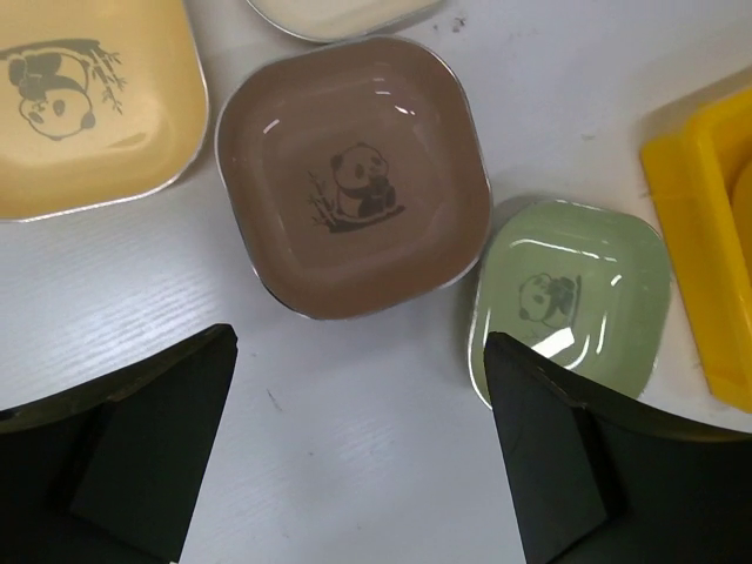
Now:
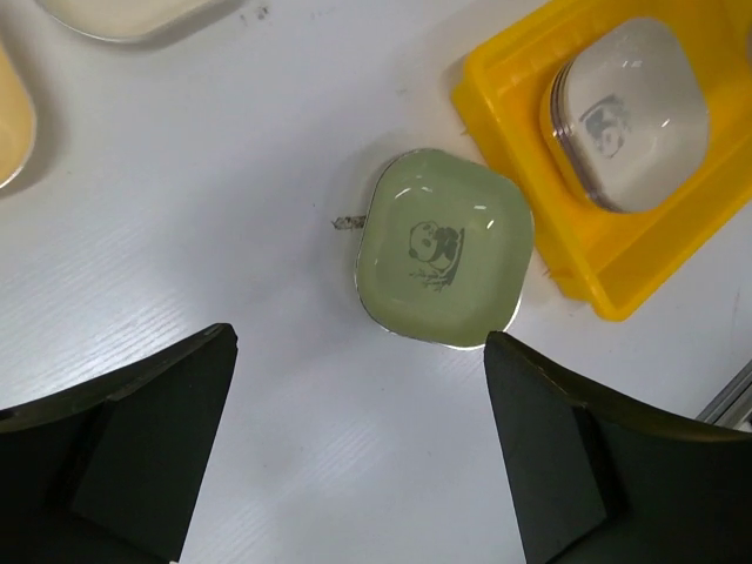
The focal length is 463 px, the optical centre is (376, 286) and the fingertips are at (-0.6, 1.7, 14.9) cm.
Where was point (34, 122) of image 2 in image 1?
[207, 114]
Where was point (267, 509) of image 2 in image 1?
out of view
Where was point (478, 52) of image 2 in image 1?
[716, 109]
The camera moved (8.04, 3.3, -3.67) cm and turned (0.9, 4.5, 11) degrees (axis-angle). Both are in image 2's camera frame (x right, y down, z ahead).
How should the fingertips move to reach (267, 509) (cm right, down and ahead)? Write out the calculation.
Same point in image 1: out of view, so can't triangulate
Depth by eye: about 35.3 cm
Right of the camera: about -8.4 cm
Down from the camera: about 17.2 cm
Offset = (right, down, depth) - fingertips = (-8.4, 17.2, 35.3) - (-0.6, 1.7, 14.9) = (-7.8, 15.5, 20.4) cm
Between the fingers? no
